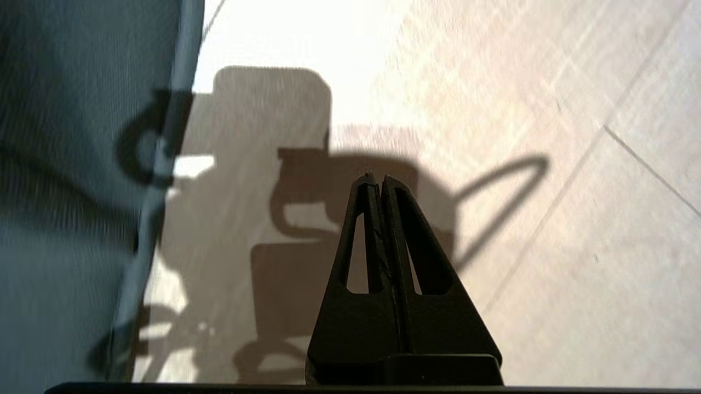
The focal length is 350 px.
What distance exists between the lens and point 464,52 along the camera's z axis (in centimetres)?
15.2

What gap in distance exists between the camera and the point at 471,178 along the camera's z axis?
0.172 m

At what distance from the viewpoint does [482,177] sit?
17.4 centimetres

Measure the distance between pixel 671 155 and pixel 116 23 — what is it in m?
0.284

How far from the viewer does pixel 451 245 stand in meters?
0.182

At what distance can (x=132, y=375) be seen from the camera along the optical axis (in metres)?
0.156

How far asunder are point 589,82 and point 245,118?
0.166m

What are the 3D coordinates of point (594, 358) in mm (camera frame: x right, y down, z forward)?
(164, 109, 238)

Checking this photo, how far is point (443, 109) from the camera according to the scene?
0.514ft

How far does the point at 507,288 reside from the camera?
0.198 metres

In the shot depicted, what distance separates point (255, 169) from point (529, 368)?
207 mm

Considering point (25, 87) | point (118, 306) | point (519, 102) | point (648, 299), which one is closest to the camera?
point (25, 87)

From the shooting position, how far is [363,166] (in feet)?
0.513

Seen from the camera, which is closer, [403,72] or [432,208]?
[403,72]

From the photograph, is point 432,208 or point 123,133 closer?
point 123,133

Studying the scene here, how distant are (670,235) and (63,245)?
327mm

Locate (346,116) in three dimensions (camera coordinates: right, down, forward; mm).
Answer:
(-2, -34, 147)

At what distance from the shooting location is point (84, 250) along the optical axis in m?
0.135

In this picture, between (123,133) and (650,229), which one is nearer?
(123,133)

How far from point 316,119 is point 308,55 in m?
0.024

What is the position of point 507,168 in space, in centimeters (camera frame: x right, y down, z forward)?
(7.8, -1.5, 17.7)

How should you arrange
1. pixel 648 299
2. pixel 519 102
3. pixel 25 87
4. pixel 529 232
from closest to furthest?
pixel 25 87, pixel 519 102, pixel 529 232, pixel 648 299
